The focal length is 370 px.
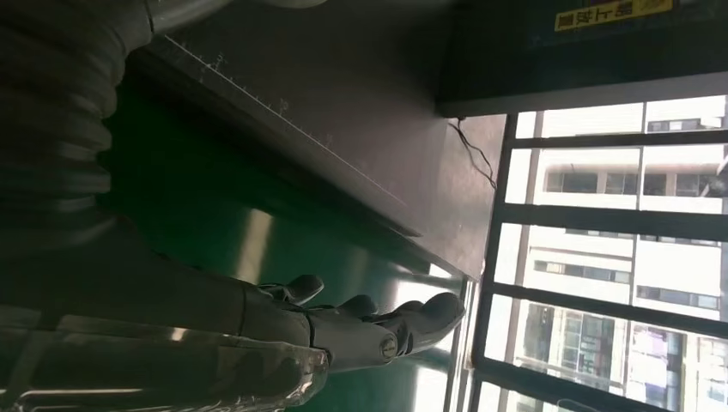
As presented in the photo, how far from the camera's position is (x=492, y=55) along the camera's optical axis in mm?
368

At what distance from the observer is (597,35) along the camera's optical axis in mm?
314

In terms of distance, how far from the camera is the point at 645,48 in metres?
0.29

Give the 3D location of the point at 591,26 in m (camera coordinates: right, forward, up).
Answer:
(0.199, 0.318, 0.161)

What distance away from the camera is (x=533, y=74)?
34.0 cm

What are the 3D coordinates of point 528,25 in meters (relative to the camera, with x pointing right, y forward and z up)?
(0.159, 0.351, 0.178)

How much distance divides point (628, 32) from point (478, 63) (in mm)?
125

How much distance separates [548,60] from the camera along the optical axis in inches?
13.17

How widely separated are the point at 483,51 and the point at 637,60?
0.436ft

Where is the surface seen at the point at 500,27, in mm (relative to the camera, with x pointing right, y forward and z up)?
(138, 367, 183)

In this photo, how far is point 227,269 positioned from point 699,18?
399mm

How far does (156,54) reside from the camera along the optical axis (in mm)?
169

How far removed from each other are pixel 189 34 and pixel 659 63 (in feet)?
1.09

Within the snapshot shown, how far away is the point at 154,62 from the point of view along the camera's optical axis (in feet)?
0.57

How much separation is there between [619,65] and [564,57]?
0.04 m

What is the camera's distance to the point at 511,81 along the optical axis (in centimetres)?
35.1

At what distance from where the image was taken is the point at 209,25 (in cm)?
18.7
